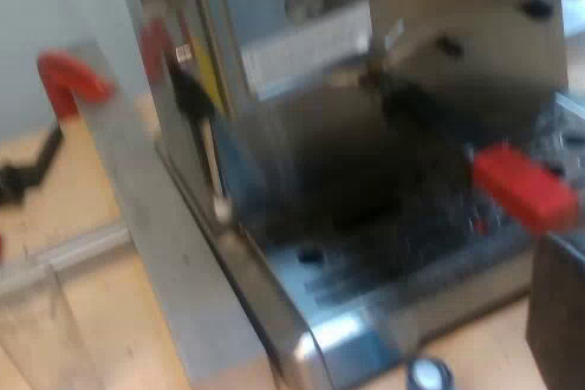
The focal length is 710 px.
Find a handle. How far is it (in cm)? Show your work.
Position in the image: (521, 183)
Edges: (506, 212), (541, 165)
Apparent size = sqrt((541 - 506)**2 + (212 - 165)**2) = 59 px
Actual size ~ 2.7 cm
Distance = focal length * actual size / apparent size = 710 * 2.7 / 59 = 32.5 cm
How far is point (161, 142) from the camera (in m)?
0.663
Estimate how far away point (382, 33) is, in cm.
36.4
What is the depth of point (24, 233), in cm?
67.6
